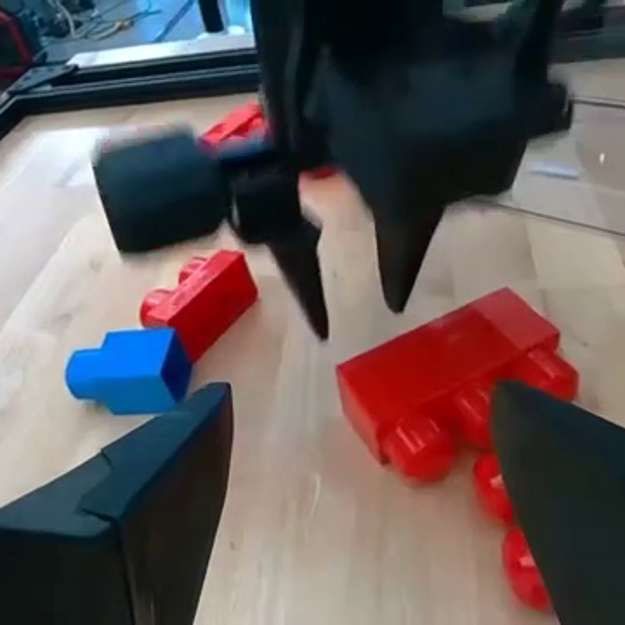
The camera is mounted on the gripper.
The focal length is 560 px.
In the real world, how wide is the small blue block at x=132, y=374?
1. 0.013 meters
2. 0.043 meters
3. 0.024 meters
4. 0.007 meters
2
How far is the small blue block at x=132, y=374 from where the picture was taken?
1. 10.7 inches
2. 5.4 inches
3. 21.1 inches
1
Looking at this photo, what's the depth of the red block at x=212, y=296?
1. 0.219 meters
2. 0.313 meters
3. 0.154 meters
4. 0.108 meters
2
